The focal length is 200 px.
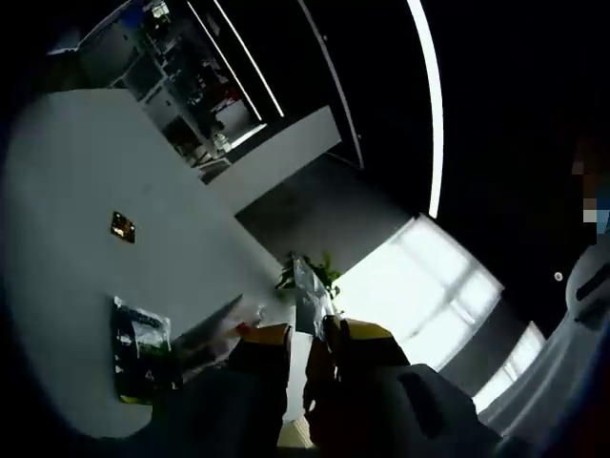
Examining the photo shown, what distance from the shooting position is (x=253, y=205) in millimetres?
3731

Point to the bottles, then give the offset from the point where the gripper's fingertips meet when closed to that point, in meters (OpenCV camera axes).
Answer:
(224, 334), offset (-0.123, 0.107, 0.127)

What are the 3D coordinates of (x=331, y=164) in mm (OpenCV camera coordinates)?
(452, -1301, 3954)

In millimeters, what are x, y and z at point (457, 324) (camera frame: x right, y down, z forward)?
(1781, 1150, 1712)

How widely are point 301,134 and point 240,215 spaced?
1862 millimetres

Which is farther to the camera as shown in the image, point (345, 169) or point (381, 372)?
point (345, 169)

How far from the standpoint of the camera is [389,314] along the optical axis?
7.172 feet

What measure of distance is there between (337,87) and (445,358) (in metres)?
3.850

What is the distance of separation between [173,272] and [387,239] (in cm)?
275.8

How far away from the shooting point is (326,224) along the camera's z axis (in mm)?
3173

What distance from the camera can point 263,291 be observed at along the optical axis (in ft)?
2.924

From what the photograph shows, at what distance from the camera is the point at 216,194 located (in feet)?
9.052

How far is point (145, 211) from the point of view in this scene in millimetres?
389

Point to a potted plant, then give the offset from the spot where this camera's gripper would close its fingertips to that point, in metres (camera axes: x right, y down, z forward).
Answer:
[327,270], offset (0.110, 0.194, 1.035)

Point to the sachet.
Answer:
(138,348)

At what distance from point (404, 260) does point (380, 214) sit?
83.8cm

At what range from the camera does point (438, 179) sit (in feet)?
6.031

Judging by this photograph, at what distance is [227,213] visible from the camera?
1201 millimetres

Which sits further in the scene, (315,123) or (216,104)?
(216,104)

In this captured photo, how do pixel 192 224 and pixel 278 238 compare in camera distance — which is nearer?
pixel 192 224
